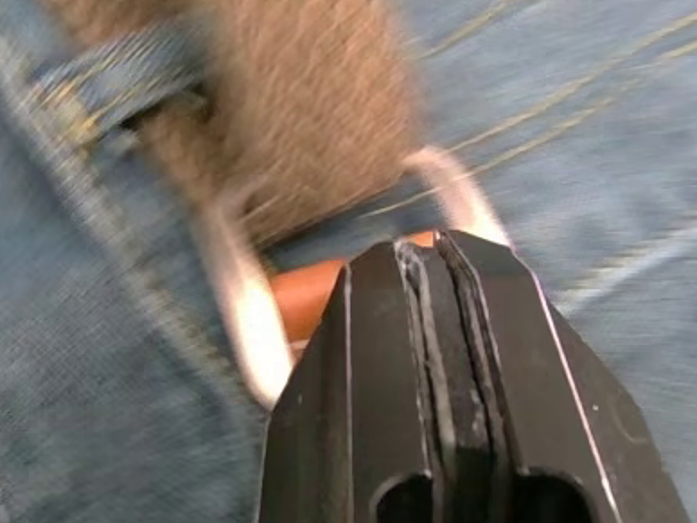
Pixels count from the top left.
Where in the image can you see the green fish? I'd need a view that shows the green fish, and this one doesn't.
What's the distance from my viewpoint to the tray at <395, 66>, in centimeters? I don't see the tray anywhere in the frame.
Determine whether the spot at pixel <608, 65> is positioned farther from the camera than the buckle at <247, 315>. Yes
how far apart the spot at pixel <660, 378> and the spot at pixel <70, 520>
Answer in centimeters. ~9.3 cm
